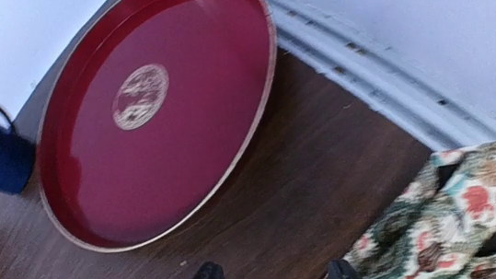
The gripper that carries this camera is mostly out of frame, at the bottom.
For the fingers to line up with the dark blue cup located at (2,156), the hand should shift 32.8 cm to the left.
The patterned fabric located at (415,258) is located 8.2 cm from the end effector's fingertips.
Depth-wise, along the approach, the dark blue cup located at (2,156) lies in front of the fingers by 17.4 cm.
